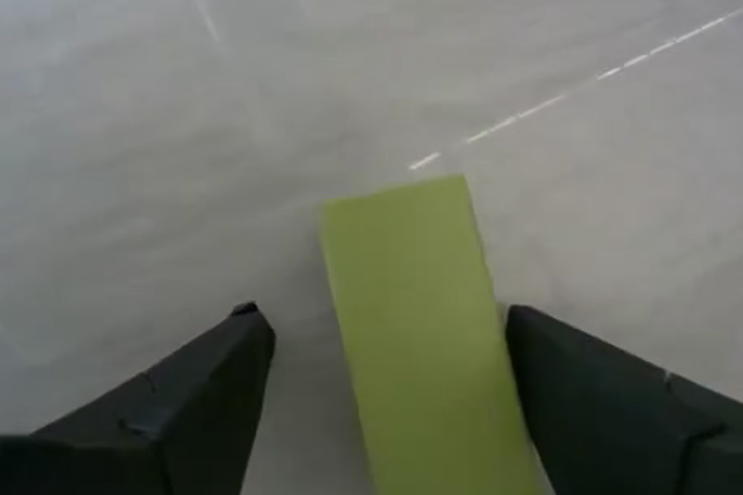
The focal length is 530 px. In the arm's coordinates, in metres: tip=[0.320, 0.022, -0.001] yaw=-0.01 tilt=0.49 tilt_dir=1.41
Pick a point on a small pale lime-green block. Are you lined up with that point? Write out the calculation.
Small pale lime-green block: pixel (411, 285)
Going straight down, the gripper lands at: (390, 327)
Gap right in the picture ≈ 0.001 m
Gap up in the picture ≈ 0.008 m
Picture right, in the arm's axes = (cos(yaw), sin(yaw)) = (cos(-0.01), sin(-0.01)) = (1.000, -0.010)
Picture up, in the arm's axes = (-sin(yaw), cos(yaw)) = (0.010, 1.000)
Move = gap right × picture right + gap up × picture up = 0.001 × (1.000, -0.010) + 0.008 × (0.010, 1.000) = (0.001, 0.008) m
Target = tip + move = (0.320, 0.022) + (0.001, 0.008) = (0.321, 0.030) m
Distance to move = √(0.001² + 0.008²) = 0.008 m
Lined up (within 0.02 m)? 0.008 < 0.02, so yes
